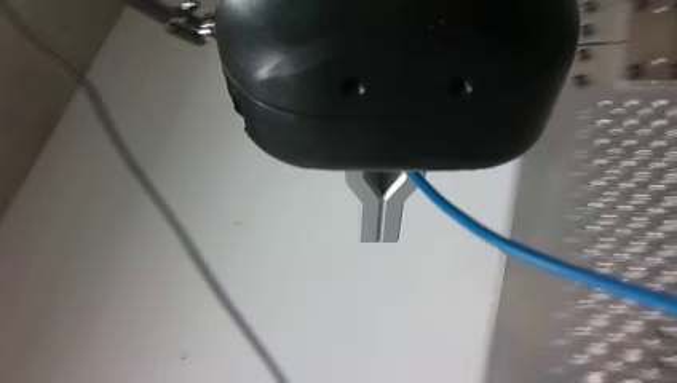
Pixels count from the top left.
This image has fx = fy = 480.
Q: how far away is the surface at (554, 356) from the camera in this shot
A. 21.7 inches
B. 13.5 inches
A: B.
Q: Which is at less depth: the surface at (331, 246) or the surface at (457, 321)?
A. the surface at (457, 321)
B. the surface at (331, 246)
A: A.
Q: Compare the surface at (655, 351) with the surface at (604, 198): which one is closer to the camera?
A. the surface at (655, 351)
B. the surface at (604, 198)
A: A.
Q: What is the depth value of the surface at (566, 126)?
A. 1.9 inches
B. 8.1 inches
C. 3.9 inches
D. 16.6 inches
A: D.
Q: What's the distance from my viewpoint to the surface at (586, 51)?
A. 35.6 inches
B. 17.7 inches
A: B.
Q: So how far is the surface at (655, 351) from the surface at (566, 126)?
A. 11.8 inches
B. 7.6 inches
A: B.
